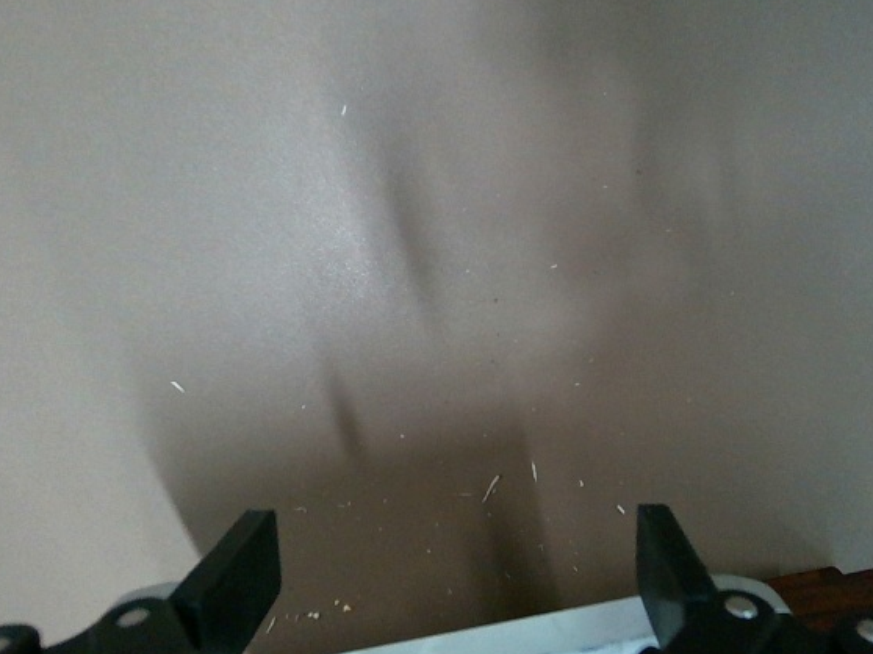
distance camera the handle located at x=513, y=646
=> 0.228m
alignment move for the handle located at x=513, y=646?
=> 0.020m right, 0.071m down
